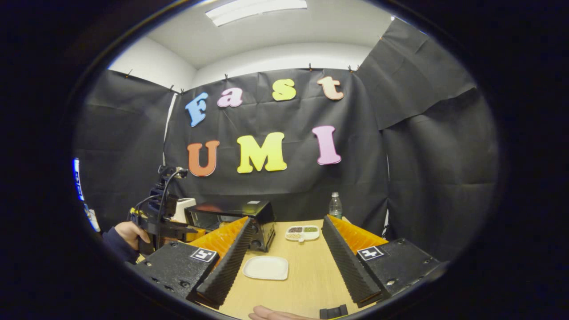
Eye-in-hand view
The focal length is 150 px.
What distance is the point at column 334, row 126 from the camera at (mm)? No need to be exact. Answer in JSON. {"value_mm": 957}
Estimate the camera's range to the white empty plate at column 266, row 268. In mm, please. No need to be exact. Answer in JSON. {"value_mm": 337}
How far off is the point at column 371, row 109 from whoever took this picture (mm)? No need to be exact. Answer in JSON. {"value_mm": 921}
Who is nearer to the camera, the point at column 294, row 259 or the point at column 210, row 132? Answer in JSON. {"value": "point at column 294, row 259"}
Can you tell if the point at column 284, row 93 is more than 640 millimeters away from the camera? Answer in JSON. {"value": true}
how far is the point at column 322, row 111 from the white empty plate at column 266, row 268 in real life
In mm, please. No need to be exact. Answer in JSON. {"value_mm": 1119}
